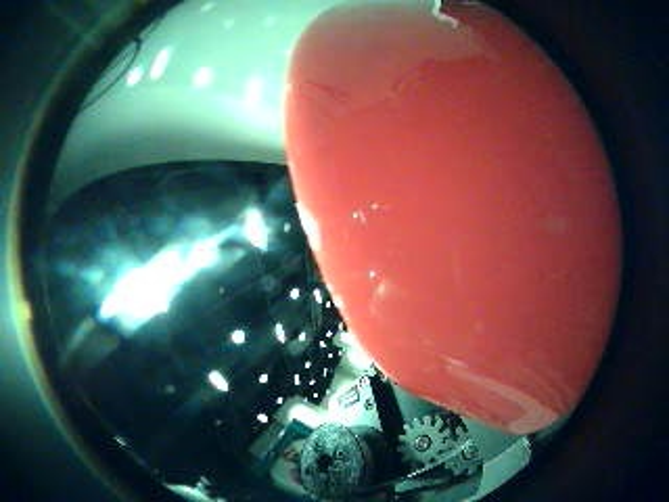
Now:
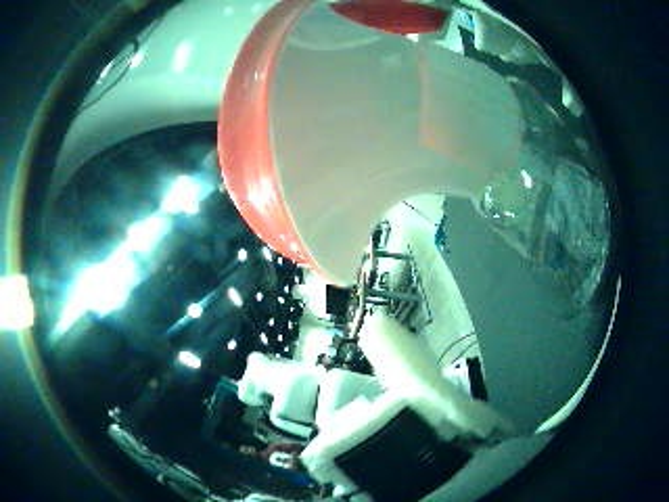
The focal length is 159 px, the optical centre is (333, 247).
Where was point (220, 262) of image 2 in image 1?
[272, 296]
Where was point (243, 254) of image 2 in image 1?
[295, 293]
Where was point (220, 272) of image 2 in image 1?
[270, 306]
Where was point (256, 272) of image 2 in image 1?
[303, 313]
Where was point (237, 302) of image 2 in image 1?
[279, 338]
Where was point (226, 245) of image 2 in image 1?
[281, 282]
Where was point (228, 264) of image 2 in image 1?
[280, 300]
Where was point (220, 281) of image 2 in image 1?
[268, 314]
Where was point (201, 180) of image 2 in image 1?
[268, 218]
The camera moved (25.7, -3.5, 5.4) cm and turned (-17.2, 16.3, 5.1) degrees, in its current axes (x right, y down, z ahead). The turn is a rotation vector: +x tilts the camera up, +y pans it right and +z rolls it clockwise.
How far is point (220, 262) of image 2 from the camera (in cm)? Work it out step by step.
In image 1: (272, 296)
Lens distortion: too large to triangulate
Depth by eye ≈ 328.0 cm
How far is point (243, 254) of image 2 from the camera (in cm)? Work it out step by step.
In image 1: (295, 293)
Lens distortion: too large to triangulate
Depth by eye ≈ 397.1 cm
